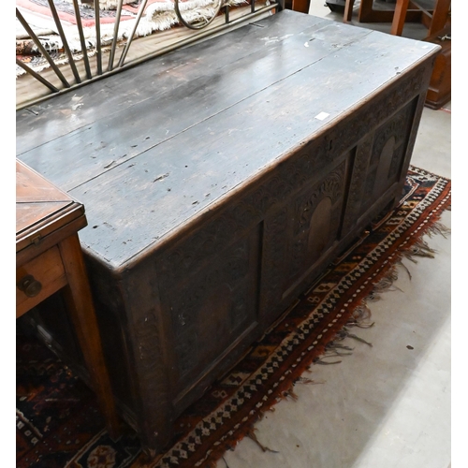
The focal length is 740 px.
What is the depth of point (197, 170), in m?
1.937
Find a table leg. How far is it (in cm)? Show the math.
Location: (87, 328)
Opposite edges: (66, 240), (113, 438)
Size in the image = sqrt((113 - 66)^2 + (438 - 240)^2) = 204 px
Real size: about 49.2 cm
Depth = focal length * real size / size in the image = 740 * 49.2 / 204 = 178.5 cm
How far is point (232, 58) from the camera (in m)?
2.493
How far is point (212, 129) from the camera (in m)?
2.096
